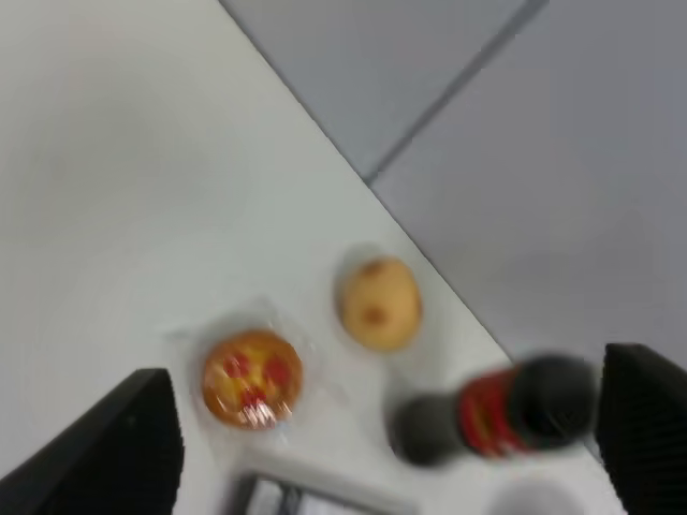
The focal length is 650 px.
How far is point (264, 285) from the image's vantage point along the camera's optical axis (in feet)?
1.732

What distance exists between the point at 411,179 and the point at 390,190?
2.9cm

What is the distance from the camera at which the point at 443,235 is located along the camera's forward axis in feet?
1.956

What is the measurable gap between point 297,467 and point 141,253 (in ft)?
0.647

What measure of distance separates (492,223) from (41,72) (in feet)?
1.242

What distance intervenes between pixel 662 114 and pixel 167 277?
35.5 cm

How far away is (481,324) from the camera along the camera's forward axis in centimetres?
61.8

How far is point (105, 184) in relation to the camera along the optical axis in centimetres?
50.1

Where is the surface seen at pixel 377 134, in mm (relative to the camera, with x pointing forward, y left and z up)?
(581, -28, 110)

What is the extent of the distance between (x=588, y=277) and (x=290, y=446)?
0.263 metres

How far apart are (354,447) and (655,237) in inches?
10.54

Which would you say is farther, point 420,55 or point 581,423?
point 420,55

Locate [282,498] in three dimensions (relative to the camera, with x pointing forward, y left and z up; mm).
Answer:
(445, 43, -163)

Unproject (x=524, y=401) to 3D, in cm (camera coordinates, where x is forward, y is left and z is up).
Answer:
(38.3, -10.4, -8.4)

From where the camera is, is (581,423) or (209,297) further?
(209,297)

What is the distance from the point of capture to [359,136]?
59.8 cm

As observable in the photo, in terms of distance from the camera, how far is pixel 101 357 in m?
0.454

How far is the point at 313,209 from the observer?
1.894 feet

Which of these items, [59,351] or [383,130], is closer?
[59,351]

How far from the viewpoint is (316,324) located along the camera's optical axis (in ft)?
1.756

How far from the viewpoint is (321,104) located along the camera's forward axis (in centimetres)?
60.7
